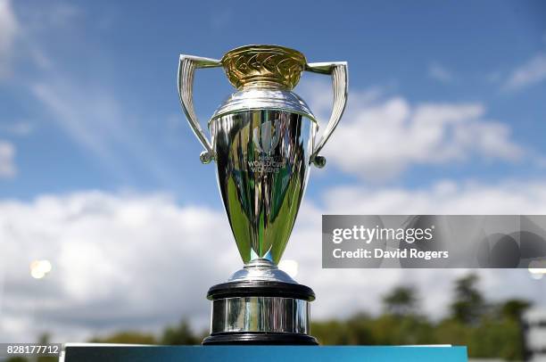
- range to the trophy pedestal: 1.33 m
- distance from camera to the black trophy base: 1.30 m
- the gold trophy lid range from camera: 1.47 m
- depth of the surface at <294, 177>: 1.43 m
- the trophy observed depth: 1.41 m
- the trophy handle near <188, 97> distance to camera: 1.48 m
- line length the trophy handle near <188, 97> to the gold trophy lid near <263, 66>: 0.14 m
